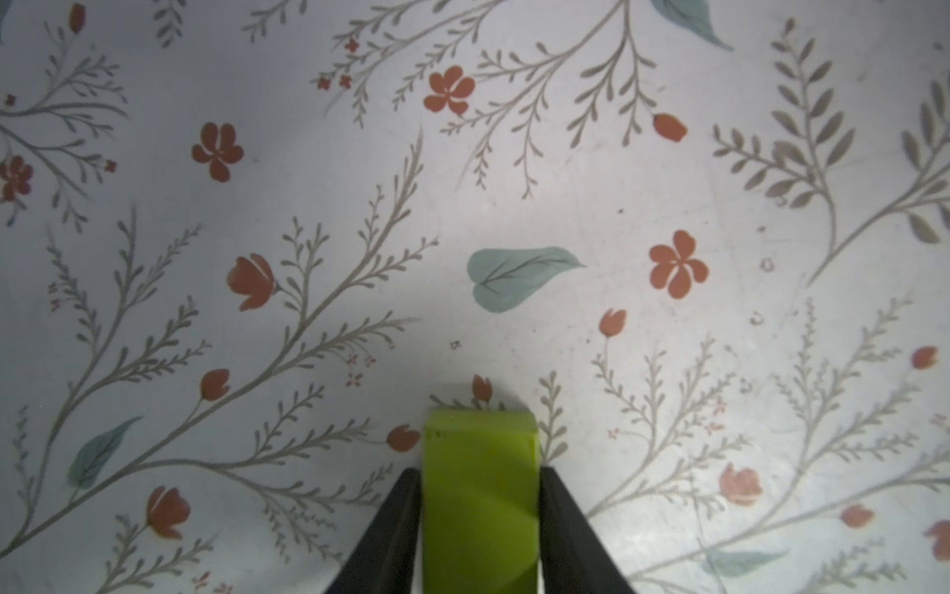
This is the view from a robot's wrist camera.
(1) Euclidean distance, fingertips → the lime block at (480, 514)?
Solution: 1.1 centimetres
